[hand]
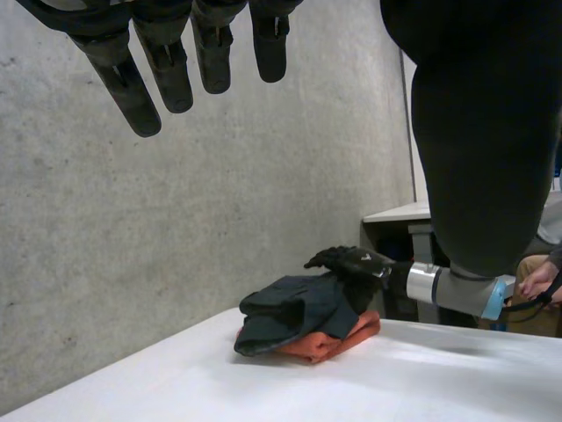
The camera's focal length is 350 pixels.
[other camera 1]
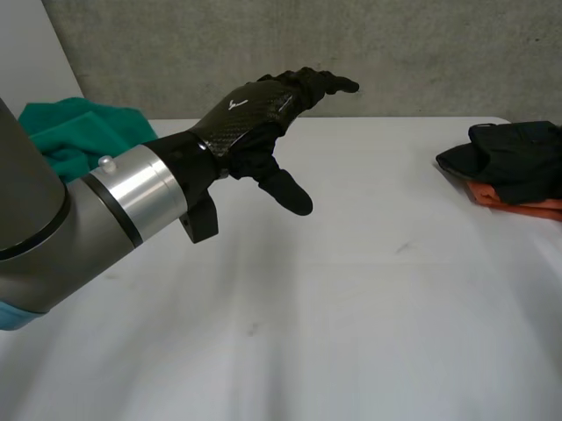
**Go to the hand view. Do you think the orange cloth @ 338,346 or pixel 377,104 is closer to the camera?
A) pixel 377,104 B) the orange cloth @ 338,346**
B) the orange cloth @ 338,346

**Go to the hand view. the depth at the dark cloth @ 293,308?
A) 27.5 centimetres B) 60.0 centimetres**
B) 60.0 centimetres

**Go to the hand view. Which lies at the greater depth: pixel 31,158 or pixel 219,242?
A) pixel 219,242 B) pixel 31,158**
A) pixel 219,242

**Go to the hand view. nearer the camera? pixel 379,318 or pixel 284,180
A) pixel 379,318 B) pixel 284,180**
A) pixel 379,318

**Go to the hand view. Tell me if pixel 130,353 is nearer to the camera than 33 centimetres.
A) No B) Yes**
A) No

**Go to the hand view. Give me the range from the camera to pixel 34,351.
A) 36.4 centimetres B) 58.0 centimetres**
B) 58.0 centimetres

